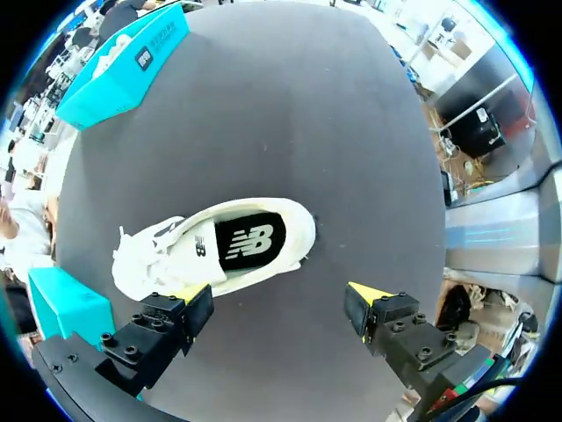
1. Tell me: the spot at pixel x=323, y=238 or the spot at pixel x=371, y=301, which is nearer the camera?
the spot at pixel x=371, y=301
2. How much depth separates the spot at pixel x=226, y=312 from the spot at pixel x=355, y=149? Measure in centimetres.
3.5 cm
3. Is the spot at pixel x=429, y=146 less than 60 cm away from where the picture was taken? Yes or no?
yes
